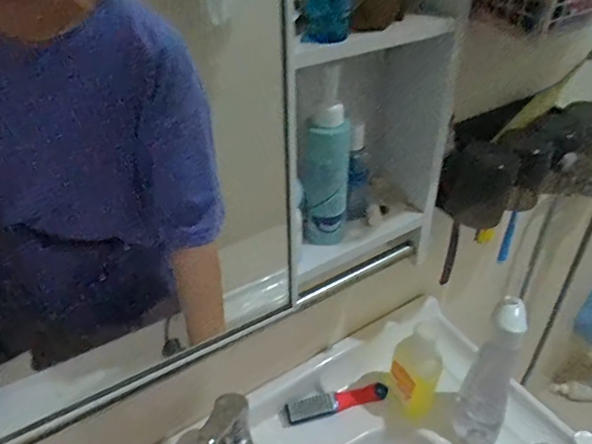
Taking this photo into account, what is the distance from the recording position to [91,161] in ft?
2.46

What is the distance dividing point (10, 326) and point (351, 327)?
54.6 cm

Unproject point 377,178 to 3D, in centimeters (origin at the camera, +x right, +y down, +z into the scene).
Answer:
(9.4, -5.0, 57.3)

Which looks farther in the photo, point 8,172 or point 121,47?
point 8,172

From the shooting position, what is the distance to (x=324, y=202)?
0.49 m

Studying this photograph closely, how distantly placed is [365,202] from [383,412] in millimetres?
352

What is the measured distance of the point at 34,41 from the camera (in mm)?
694

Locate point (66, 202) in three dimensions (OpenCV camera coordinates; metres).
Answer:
(-0.357, -0.030, 0.773)

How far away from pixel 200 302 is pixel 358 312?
0.24 meters

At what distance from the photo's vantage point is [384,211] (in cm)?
55.8

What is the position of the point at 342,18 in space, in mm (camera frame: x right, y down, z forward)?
(34, -152, 373)

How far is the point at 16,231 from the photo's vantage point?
778 mm

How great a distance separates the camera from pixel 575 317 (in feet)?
4.53

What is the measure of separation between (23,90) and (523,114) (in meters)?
0.69

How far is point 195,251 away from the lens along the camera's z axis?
71.9 cm

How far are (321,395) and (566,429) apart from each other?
335 millimetres

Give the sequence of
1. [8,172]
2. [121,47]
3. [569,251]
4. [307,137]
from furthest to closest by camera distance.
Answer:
1. [569,251]
2. [8,172]
3. [121,47]
4. [307,137]

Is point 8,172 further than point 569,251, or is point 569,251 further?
point 569,251

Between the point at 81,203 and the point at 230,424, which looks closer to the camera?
the point at 230,424

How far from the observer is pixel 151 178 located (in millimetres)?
747

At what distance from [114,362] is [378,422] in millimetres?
394

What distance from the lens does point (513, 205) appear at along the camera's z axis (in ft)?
2.18

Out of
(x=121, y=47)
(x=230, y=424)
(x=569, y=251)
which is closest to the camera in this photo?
(x=230, y=424)
